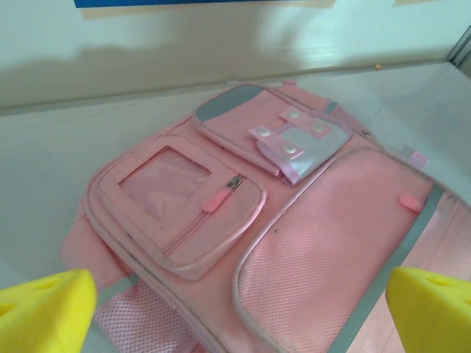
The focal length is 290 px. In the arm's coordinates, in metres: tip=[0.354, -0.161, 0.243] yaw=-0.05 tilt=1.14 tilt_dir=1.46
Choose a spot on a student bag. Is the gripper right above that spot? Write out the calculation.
Student bag: at (294, 228)
Going straight down, the gripper lands at: (217, 349)
Gap right in the picture ~ 0.060 m
Gap up in the picture ~ 0.086 m
Picture right, in the arm's axes = (cos(yaw), sin(yaw)) = (cos(-0.05), sin(-0.05)) = (0.999, -0.050)
Picture up, in the arm's axes = (-sin(yaw), cos(yaw)) = (0.050, 0.999)
Move = gap right * picture right + gap up * picture up = 0.060 * (0.999, -0.050) + 0.086 * (0.050, 0.999) = (0.064, 0.083) m
Target = tip + move = (0.354, -0.161) + (0.064, 0.083) = (0.418, -0.078) m
Length of the move = sqrt(0.064**2 + 0.083**2) = 0.105 m
Lined up (within 0.02 m)? 0.105 >= 0.02, so no
